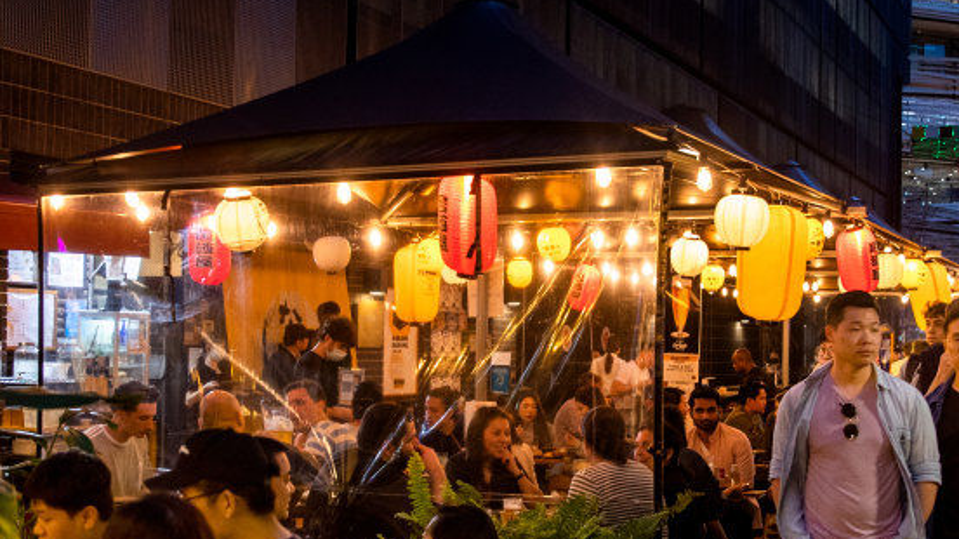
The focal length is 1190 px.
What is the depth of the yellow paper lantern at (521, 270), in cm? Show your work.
Endpoints: (519, 255), (519, 290)
Real size: about 34.8 cm
Size in the image = 290 - 255 = 35 px
Depth = focal length * real size / size in the image = 1190 * 34.8 / 35 = 1183.2 cm
